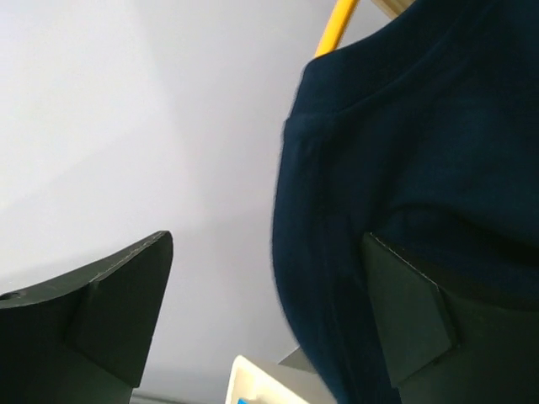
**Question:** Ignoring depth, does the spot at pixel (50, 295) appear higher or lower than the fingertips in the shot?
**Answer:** lower

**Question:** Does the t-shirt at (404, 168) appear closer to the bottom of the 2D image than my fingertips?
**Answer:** no

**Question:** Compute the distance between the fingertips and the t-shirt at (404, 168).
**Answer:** approx. 8.2 centimeters

